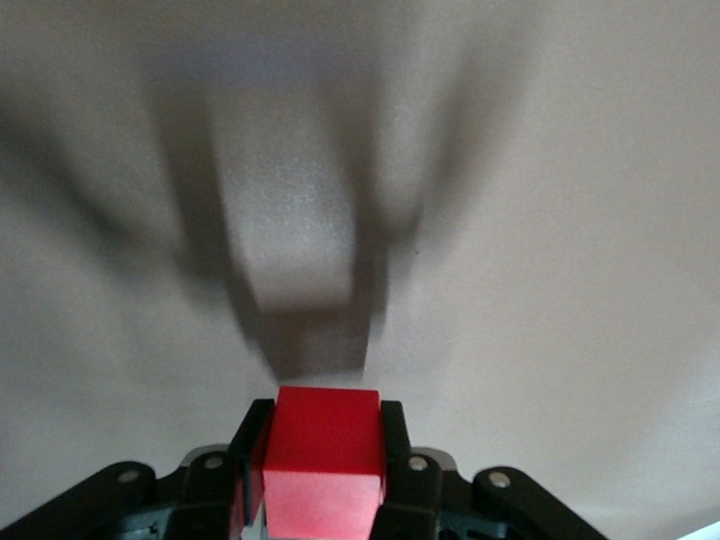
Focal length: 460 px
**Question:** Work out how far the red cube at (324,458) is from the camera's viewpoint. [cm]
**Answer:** 13.4 cm

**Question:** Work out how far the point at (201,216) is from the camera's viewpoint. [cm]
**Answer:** 13.0 cm

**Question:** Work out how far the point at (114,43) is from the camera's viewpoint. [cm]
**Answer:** 9.7 cm

